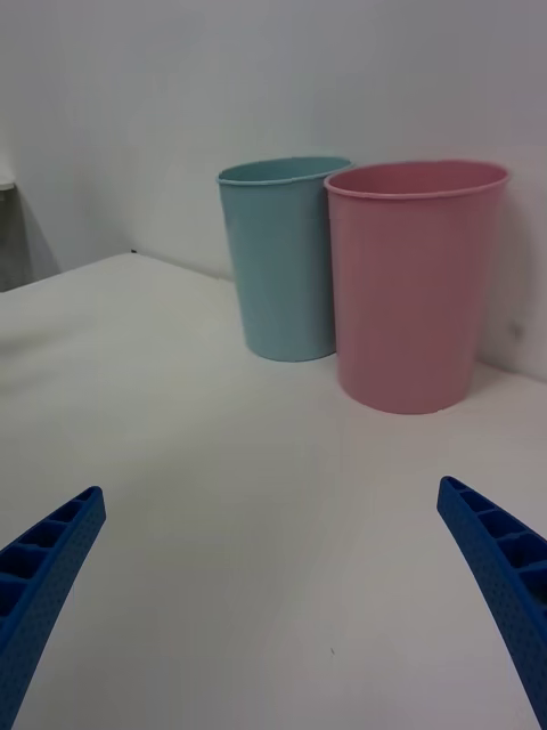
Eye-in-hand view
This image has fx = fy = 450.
**Question:** So how far is pixel (51, 273) from pixel (480, 468)? (in cm) Answer in JSON.
**Answer:** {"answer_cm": 169.9}

**Question:** How far from pixel (439, 349) is pixel (368, 275)? (in cm) Answer in JSON.
**Answer:** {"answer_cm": 9.9}

**Question:** Not the pixel distance, the real one: how far is pixel (360, 353) from pixel (399, 297)? (in cm) Answer in JSON.
**Answer:** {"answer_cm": 7.9}

**Question:** Let me know the depth of pixel (439, 349). (in cm) Answer in JSON.
**Answer:** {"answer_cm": 42.4}

**Question:** Is pixel (360, 353) less than 100 centimetres away from where the picture was taken? Answer in JSON.
**Answer:** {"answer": true}

**Question:** ok so pixel (51, 273) and pixel (368, 275), which one is further away from the camera in this shot
Answer in JSON.
**Answer:** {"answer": "pixel (51, 273)"}

**Question:** I want to know how far pixel (286, 199) is from the camera. (in cm) Answer in JSON.
**Answer:** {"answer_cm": 46.4}

**Question:** Please tell me the depth of pixel (480, 468) as seen from the camera. (in cm) Answer in JSON.
**Answer:** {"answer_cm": 39.4}

